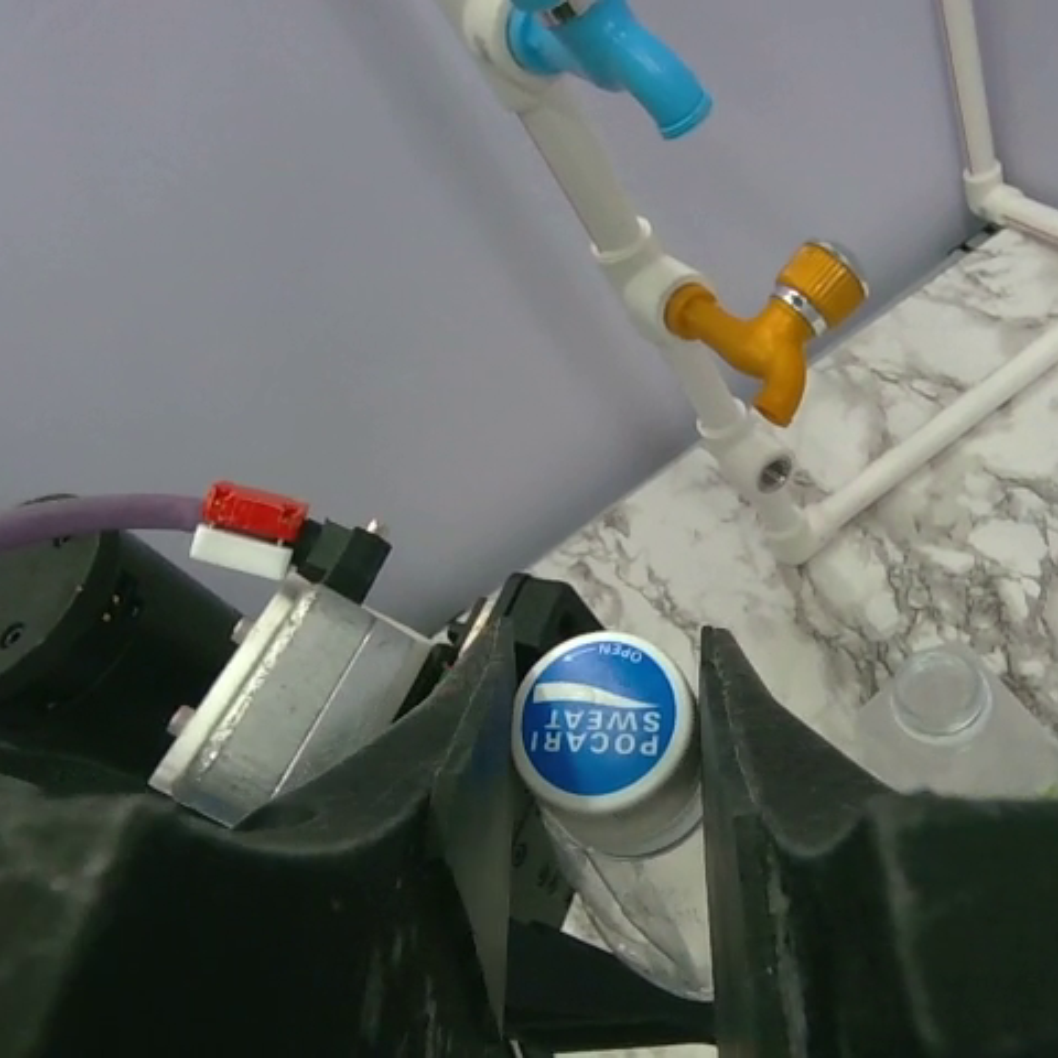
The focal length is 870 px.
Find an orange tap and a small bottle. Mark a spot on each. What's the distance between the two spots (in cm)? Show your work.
Orange tap: at (821, 287), depth ≈ 38.9 cm
Small bottle: at (944, 728), depth ≈ 35.4 cm
Gap in the image plane ≈ 19.6 cm
Depth gap = 38.9 - 35.4 = 3.5 cm
Distance = √(gap in the image plane² + depth gap²) = √(19.6² + 3.5²) = 19.9 cm
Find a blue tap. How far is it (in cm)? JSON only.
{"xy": [596, 42], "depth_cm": 27.5}
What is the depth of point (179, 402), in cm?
60.2
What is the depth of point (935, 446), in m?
0.68
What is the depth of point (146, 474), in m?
0.62
